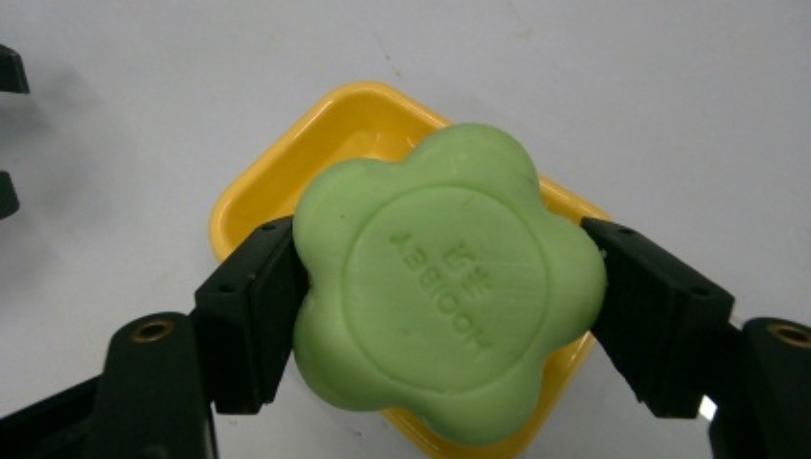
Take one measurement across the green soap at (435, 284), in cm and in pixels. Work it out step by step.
True span ≈ 5.5 cm
Edge pixels: (312, 284), (605, 284)
Span in pixels = 605 - 312 = 293 px
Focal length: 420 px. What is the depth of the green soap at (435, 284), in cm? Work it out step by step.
Depth = focal length × true span / span in pixels = 420 × 5.5 / 293 = 7.9 cm
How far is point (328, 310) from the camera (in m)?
0.074
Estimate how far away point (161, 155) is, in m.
0.206
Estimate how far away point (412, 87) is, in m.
0.211
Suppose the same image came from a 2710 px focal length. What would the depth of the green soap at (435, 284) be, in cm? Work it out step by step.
Depth = focal length × true span / span in pixels = 2710 × 5.5 / 293 = 50.9 cm
